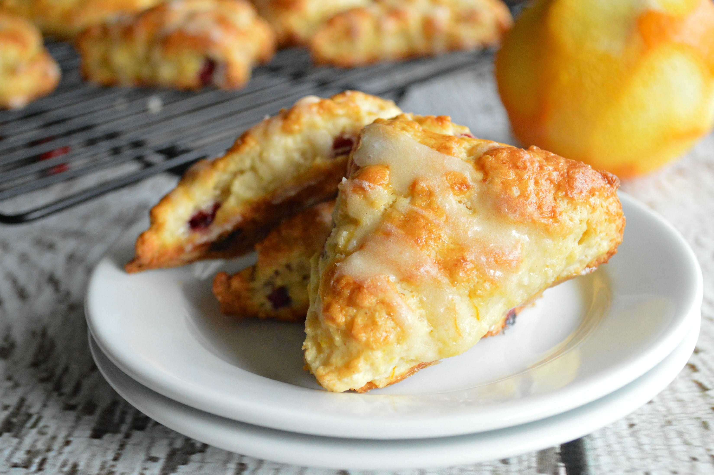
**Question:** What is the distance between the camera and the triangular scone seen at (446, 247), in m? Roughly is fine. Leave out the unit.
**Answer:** 0.26

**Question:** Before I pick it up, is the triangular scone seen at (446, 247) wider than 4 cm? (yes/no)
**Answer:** Yes.

